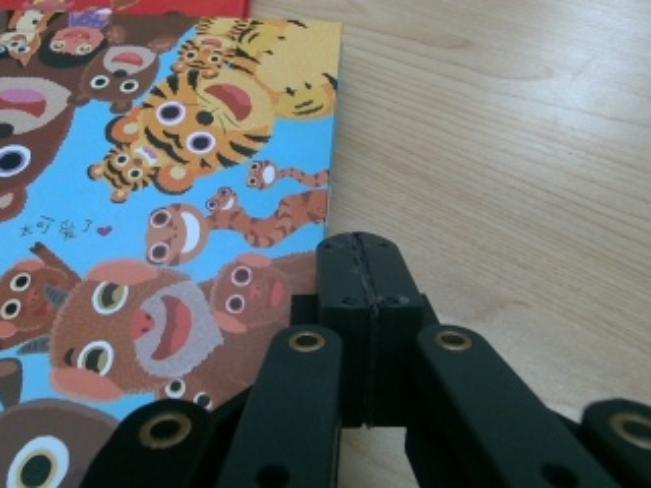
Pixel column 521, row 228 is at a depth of 13.9 centimeters.
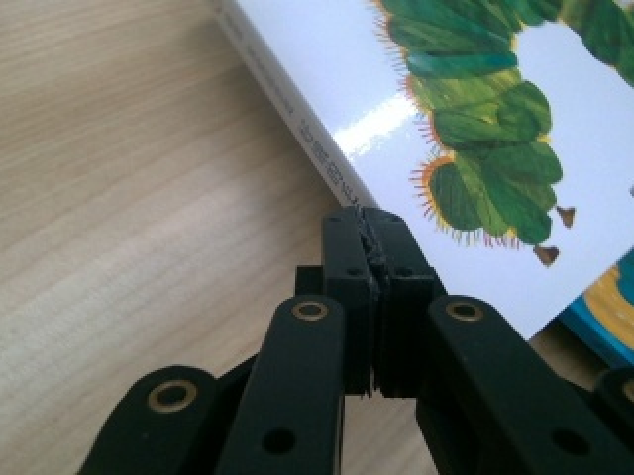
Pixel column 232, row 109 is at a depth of 15.0 centimeters.
